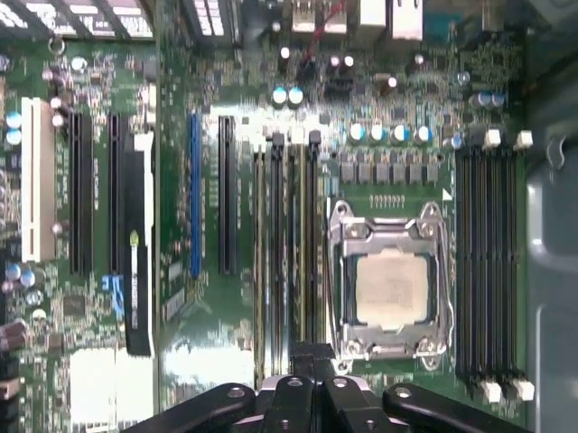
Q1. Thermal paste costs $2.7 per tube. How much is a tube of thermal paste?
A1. $2.7

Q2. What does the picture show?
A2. A top-down view of a green computer motherboard with a processor, memory slots and expansion slots, with a black gripper at the bottom edge.

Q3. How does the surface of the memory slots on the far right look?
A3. Long, parallel dark stripes

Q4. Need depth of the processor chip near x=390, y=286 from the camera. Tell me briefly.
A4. 209 millimetres.

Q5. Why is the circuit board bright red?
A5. It isn't red; it's green.

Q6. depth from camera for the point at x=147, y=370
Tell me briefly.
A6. Roughly 196 millimetres.

